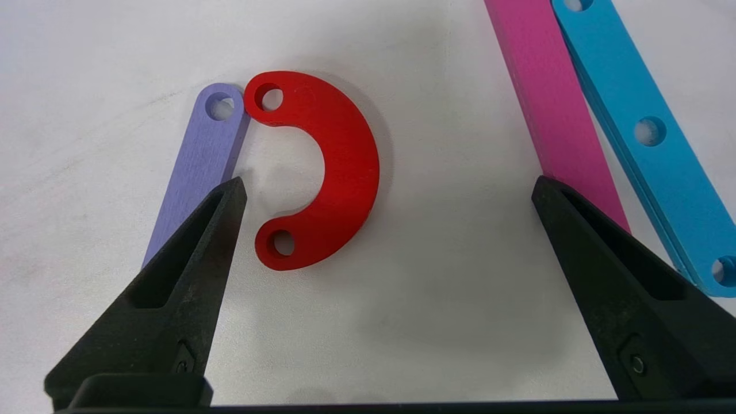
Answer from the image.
Prompt: How far is the blue flat bar near [639, 131] from me, looking through this camera?
Response: 4.9 inches.

Prompt: depth from camera for the purple flat plastic bar near [195, 167]
Response: 5.1 inches.

Prompt: Quick sanity check: the pink flat bar near [551, 108] more than 2 inches out from the camera? Write 1 for yes and 0 for no.
Response: 1

Prompt: nearer the camera? the spot at [203, 296] or the spot at [499, 394]
Response: The spot at [203, 296].

Prompt: How far into the scene is the spot at [617, 206], counting from the camera?
Response: 4.8 inches.

